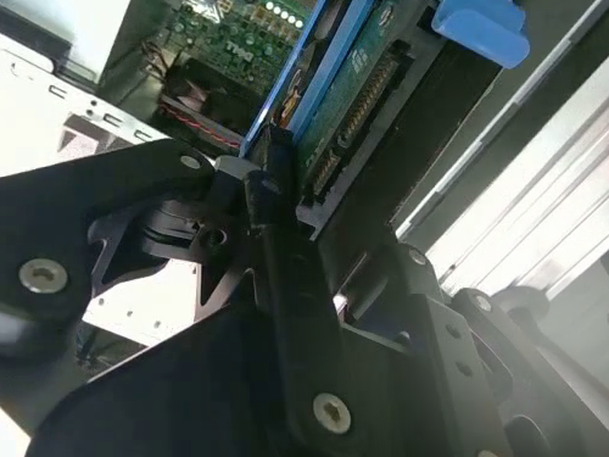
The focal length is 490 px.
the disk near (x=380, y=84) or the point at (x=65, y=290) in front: The point at (x=65, y=290)
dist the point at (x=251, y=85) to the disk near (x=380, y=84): 366 millimeters
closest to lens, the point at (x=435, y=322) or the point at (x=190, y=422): The point at (x=190, y=422)
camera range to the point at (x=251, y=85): 453 millimeters
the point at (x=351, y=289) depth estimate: 135 millimeters
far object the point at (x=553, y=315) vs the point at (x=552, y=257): The point at (x=553, y=315)
